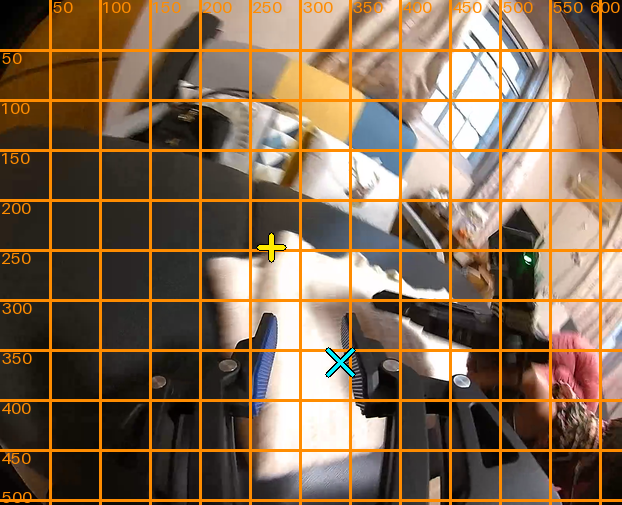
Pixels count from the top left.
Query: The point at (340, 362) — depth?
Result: 199 mm.
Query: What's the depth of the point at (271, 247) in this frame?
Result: 324 mm.
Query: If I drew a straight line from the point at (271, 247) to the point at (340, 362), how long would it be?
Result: 183 mm.
